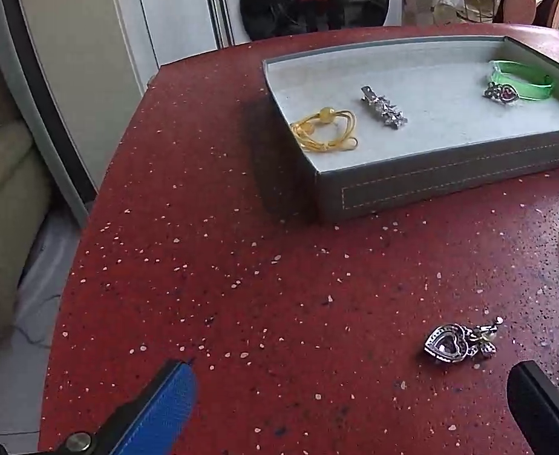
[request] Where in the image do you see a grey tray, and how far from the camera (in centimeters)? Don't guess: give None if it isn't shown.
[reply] (468, 177), 20.3 cm
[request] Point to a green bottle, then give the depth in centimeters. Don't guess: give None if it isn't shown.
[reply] None
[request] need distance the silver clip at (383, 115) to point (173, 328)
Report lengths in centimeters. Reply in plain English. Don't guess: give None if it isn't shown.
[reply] The straight-line distance between the silver clip at (383, 115) and point (173, 328) is 21.4 cm.
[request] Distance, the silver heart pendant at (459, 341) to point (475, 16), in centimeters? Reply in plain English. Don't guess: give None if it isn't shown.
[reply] Going straight from the silver heart pendant at (459, 341) to point (475, 16) covers 110.3 cm.
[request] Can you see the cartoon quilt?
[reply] nope
